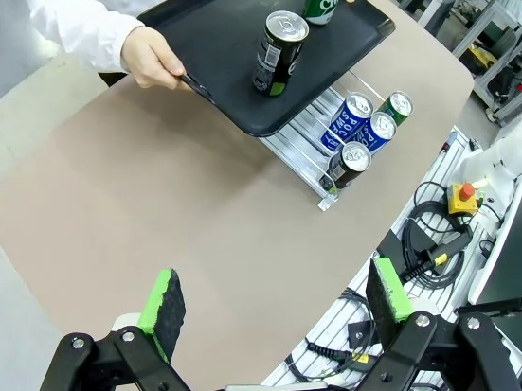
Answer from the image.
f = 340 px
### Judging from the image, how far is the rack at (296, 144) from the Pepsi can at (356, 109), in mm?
Approx. 150 mm.

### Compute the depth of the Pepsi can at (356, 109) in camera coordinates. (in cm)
Approx. 54.6 cm.

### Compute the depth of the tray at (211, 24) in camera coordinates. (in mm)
Approx. 549 mm.

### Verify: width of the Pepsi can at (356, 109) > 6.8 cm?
No.

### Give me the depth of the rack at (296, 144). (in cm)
Approx. 65.7 cm.

